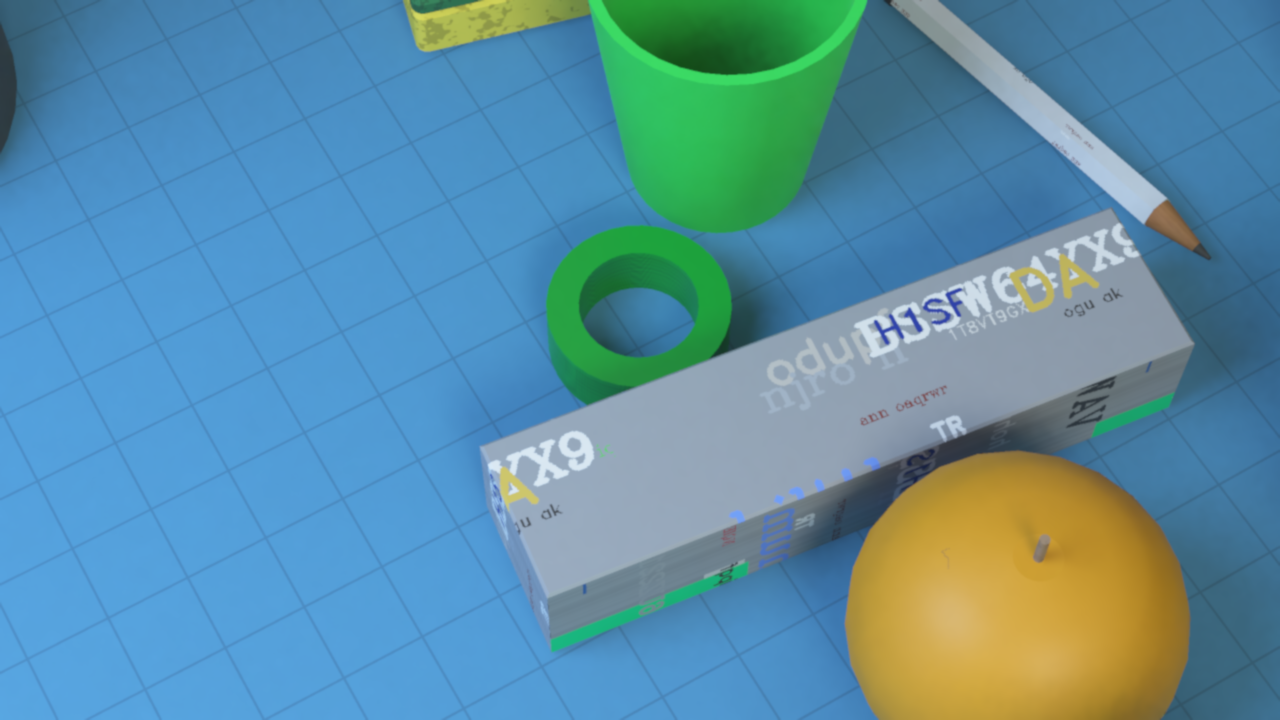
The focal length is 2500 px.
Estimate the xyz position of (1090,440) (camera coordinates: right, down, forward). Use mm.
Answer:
(120, 21, 667)

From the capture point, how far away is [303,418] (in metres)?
0.67

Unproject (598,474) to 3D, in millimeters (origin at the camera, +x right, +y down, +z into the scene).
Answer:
(-10, 28, 621)

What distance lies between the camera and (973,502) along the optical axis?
0.58 meters

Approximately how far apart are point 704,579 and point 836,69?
0.13m

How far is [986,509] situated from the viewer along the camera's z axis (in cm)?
57.7

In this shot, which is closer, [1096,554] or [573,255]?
[1096,554]

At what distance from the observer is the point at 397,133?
0.71 metres

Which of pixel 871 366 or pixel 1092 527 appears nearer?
pixel 1092 527

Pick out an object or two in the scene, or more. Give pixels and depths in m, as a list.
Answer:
- box (828, 425): 0.628 m

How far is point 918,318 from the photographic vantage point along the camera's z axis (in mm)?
642

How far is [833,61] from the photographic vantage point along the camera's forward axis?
62.8 centimetres

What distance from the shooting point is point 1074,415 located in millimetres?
648

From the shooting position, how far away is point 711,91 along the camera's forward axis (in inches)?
24.34

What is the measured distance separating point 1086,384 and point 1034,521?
2.80 inches

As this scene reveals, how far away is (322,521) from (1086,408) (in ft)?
0.66

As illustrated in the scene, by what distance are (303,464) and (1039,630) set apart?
0.683ft

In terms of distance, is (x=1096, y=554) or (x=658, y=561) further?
(x=658, y=561)
